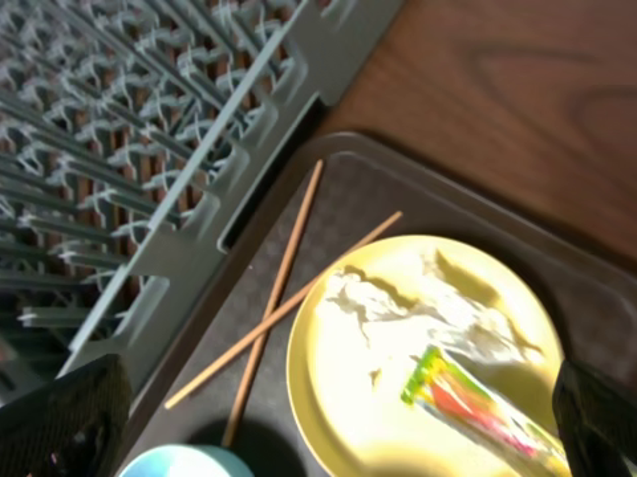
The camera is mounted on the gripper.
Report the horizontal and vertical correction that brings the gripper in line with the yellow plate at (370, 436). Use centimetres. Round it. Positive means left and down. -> -2, 19
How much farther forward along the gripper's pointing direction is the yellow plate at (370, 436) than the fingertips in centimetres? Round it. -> 15
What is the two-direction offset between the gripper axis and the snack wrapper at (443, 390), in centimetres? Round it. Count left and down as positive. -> -7, 14
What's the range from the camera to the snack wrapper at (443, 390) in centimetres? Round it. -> 29
